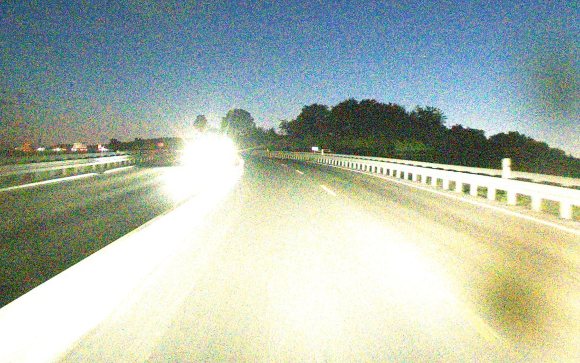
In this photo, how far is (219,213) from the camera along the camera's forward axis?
16968 mm

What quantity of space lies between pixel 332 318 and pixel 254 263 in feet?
10.6

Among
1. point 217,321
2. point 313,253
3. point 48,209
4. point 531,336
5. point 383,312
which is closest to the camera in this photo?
point 531,336

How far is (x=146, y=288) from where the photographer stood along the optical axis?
8268 millimetres

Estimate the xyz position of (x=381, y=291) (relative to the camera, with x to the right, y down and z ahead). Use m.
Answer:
(0.95, 1.09, 8.04)

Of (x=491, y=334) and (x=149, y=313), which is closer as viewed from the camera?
(x=491, y=334)

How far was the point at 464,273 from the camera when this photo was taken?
9332 mm

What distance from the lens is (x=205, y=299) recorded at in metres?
7.71

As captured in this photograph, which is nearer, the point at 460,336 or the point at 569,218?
the point at 460,336

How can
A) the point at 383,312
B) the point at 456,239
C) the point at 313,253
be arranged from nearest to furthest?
the point at 383,312
the point at 313,253
the point at 456,239

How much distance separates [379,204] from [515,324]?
13.3m

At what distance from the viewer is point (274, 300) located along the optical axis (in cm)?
759

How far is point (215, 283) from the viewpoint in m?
8.50

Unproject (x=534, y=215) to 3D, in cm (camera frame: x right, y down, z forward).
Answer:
(545, 72, 1703)

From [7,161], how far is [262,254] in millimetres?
16770

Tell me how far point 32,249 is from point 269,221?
17.3 feet

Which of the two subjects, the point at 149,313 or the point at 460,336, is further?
the point at 149,313

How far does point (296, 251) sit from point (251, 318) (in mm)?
4299

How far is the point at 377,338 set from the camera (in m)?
6.14

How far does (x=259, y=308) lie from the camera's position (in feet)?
23.6

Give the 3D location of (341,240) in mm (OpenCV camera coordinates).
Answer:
(837, 897, 12410)

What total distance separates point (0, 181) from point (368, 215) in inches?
534

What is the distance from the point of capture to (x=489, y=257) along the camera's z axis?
1068 cm
